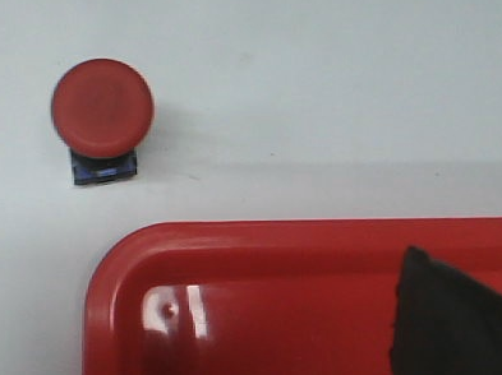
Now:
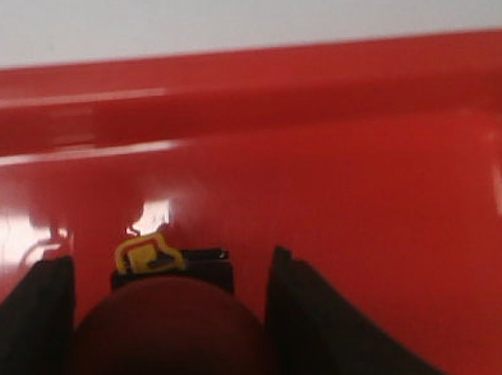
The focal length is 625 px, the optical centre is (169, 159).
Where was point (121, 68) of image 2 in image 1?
[312, 226]
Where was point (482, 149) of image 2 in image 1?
out of view
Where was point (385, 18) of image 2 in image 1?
[479, 196]
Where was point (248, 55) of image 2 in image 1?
[396, 223]
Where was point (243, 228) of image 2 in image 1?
[378, 345]
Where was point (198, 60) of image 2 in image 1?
[363, 224]
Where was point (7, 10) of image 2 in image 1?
[216, 173]
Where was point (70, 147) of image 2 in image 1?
[259, 275]
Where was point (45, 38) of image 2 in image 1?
[242, 195]
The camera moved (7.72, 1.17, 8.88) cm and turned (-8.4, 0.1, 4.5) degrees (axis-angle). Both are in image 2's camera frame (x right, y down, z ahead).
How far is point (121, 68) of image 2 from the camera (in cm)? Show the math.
Match in image 1: (312, 226)
Lens distortion: small
Corrected for the turn = (312, 226) rotated by (8.4, -0.1, -4.5) degrees = (312, 123)
Shift in x = 312 - 121 = 191 px
Pixels from centre = 312 - 169 = 143 px
Depth = (focal length × move right - pixels from centre × move ahead) / shift = (625 × 7.72 - 143 × 8.88) / 191 = (4825 - 1269.84) / 191 = 3555.16 / 191 = 18.6 cm
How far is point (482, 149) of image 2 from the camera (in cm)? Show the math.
Match in image 1: out of view, so can't triangulate
Depth ≈ 23.1 cm
